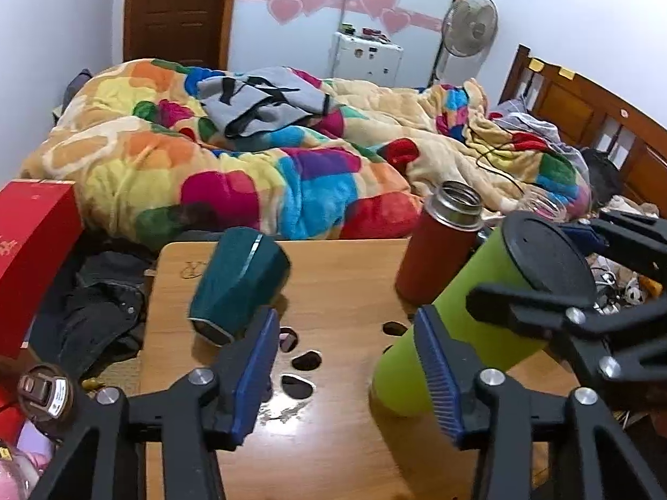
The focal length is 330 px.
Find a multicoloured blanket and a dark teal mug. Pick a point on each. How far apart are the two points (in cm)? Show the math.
Multicoloured blanket: at (152, 170), depth ~ 46.1 cm
Dark teal mug: at (247, 269), depth ~ 25.4 cm
Difference across the image ~ 26.8 cm
Depth difference = 46.1 - 25.4 = 20.7 cm
Distance = sqrt(difference across the image**2 + depth difference**2) = sqrt(26.8**2 + 20.7**2) = 33.9 cm
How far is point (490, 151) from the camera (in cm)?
90.3
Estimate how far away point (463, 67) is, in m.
1.967
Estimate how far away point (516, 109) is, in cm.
149.5
